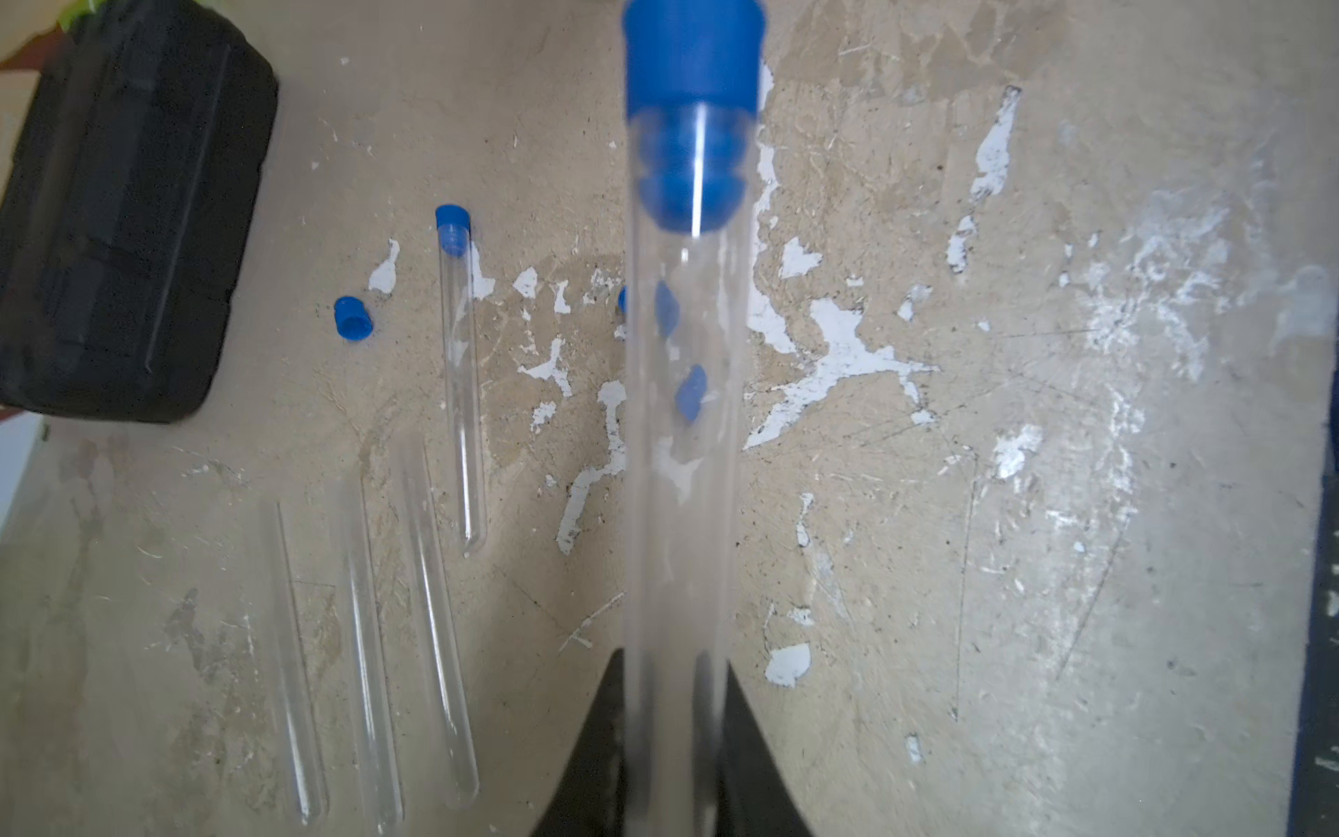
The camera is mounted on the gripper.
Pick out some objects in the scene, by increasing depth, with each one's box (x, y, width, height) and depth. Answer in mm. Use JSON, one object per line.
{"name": "clear glass test tube", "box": [392, 433, 87, 376], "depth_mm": 204}
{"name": "clear glass test tube", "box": [331, 469, 73, 368], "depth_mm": 208}
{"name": "blue plastic cap", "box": [435, 204, 36, 53], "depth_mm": 237}
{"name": "clear glass test tube", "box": [436, 204, 51, 349], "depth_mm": 238}
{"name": "clear glass test tube", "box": [251, 499, 76, 328], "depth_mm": 238}
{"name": "blue plastic cap", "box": [334, 296, 40, 46], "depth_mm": 254}

